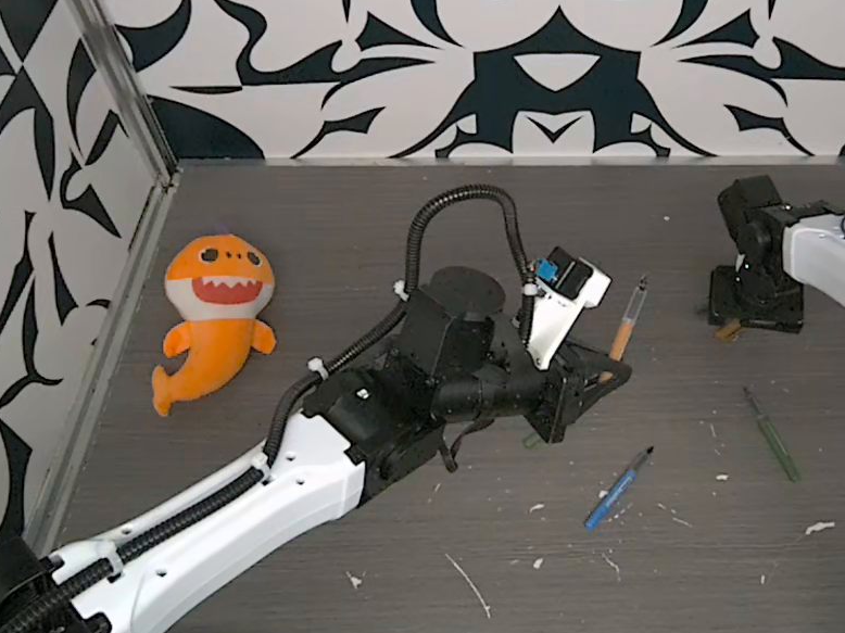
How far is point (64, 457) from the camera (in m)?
0.993
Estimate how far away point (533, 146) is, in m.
1.269
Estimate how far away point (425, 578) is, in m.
0.857
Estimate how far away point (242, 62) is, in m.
1.158
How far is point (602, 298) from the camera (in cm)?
66.8
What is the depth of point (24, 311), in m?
0.953
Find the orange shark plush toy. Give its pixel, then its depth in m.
(219, 286), 0.988 m
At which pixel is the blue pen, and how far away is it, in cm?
(618, 489), 91.2 cm
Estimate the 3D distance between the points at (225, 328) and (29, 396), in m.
0.227
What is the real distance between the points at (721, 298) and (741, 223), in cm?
11.5
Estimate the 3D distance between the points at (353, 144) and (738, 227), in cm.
63.4
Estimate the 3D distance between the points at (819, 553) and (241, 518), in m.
0.647
